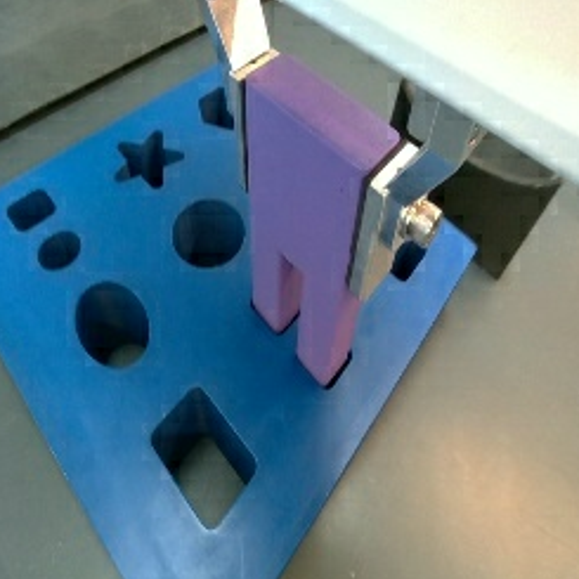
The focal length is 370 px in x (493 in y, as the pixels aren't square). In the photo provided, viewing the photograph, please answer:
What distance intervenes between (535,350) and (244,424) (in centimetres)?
21.8

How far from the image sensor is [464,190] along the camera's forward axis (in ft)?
0.904

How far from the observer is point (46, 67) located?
328mm

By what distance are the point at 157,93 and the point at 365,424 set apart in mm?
315

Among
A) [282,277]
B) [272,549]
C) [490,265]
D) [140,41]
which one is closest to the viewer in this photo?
[272,549]

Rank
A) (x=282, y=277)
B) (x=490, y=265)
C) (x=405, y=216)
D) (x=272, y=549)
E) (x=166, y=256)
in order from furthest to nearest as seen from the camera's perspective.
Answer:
(x=490, y=265) > (x=166, y=256) > (x=282, y=277) > (x=272, y=549) > (x=405, y=216)

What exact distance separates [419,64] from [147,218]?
7.14 inches

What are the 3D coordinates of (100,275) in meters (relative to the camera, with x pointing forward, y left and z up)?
(0.197, 0.102, 0.006)

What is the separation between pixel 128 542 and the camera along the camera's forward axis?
0.464 ft

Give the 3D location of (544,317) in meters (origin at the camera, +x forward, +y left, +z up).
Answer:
(0.277, -0.192, -0.016)

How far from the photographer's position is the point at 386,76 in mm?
415

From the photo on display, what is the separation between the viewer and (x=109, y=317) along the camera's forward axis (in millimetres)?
211

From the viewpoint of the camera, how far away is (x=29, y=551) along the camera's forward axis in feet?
0.587

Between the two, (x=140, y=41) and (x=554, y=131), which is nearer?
(x=554, y=131)

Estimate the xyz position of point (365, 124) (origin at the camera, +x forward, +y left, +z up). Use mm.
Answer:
(119, -24, 40)

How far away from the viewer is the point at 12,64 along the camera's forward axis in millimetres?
312

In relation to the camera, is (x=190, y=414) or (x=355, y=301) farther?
(x=190, y=414)

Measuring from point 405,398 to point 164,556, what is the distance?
158 mm

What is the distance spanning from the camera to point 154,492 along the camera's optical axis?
0.150 metres

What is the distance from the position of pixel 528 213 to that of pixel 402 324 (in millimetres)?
126

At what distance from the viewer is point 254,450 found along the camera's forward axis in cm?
16.3

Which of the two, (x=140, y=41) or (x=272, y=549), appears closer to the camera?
(x=272, y=549)

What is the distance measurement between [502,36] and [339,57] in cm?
39.5
